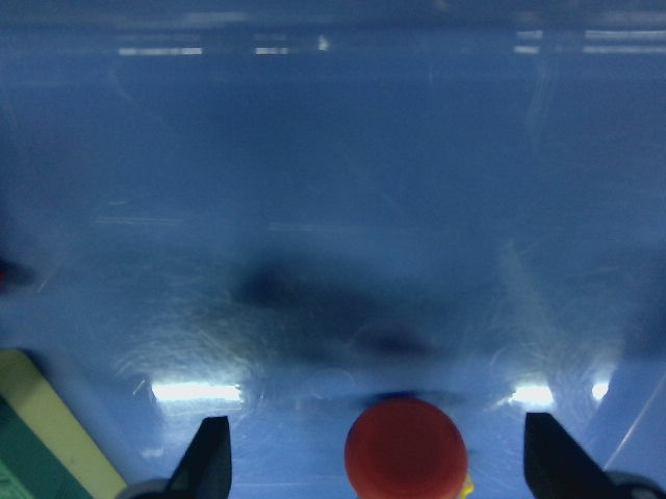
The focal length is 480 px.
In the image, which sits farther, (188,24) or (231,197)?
(231,197)

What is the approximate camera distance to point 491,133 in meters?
0.112

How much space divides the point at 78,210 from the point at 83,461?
0.105m

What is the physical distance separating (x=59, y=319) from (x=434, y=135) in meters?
0.120

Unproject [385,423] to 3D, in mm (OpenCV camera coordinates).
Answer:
(16, 57, 159)

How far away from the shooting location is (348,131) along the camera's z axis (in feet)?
0.364

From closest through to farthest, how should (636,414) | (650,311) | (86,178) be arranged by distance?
(86,178), (650,311), (636,414)

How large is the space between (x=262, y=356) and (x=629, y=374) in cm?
12.4

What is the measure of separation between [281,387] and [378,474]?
1.67 inches

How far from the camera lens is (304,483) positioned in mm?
205

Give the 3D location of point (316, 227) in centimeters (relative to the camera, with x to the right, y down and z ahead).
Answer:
(-0.5, -0.6, 12.6)

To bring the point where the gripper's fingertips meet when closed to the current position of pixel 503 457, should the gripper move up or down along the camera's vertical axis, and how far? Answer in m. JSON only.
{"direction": "down", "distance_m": 0.026}

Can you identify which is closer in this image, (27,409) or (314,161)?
(314,161)

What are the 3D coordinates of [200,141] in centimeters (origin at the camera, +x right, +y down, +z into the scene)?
(-3.1, -2.5, 11.2)

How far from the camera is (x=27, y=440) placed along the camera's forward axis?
0.149 m

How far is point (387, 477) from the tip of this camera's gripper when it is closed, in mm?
18

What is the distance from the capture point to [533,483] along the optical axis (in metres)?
0.140

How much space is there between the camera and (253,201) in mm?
122

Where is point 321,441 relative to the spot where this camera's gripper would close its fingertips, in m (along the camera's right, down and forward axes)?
(-0.018, 0.016, 0.026)

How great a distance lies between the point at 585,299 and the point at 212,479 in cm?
11.7

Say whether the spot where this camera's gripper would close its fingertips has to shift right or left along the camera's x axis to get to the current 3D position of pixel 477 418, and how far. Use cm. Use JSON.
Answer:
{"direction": "right", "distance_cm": 4.0}

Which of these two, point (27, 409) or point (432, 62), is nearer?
point (432, 62)

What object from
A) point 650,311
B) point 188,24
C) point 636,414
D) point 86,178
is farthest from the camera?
point 636,414

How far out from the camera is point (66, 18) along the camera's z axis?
96 millimetres

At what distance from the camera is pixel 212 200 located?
0.398 ft

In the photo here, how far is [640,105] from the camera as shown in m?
0.108

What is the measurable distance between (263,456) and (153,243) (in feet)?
0.350
